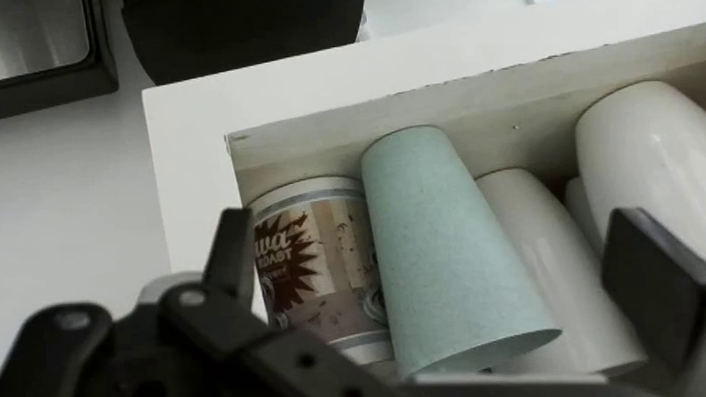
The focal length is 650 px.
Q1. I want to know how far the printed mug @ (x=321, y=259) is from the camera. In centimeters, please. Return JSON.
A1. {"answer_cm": 38.1}

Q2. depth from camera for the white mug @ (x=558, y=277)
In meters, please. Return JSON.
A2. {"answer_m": 0.434}

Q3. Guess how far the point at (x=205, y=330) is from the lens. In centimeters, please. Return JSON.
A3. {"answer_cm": 10.6}

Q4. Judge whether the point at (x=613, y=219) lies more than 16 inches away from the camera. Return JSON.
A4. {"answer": false}

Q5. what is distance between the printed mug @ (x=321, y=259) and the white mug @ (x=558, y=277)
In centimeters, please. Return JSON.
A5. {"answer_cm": 15.9}

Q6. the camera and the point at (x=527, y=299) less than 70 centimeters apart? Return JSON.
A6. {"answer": true}

